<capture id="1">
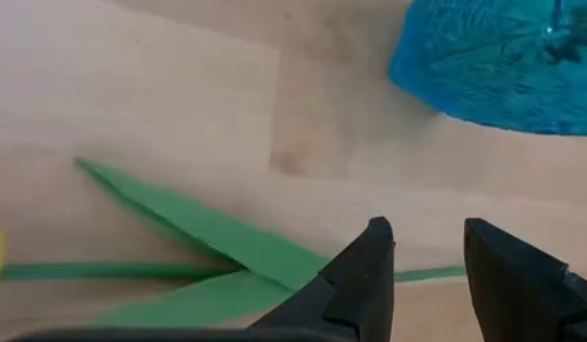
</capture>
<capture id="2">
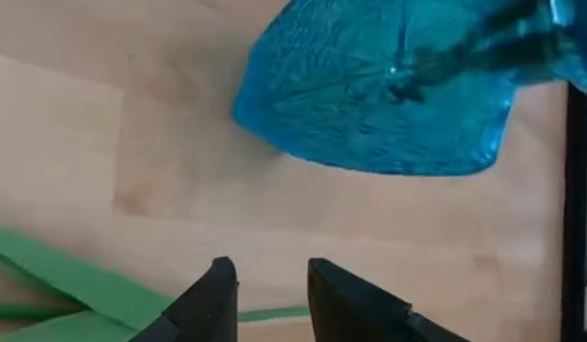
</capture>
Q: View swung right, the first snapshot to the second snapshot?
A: yes
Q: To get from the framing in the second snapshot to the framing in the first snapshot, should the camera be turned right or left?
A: left
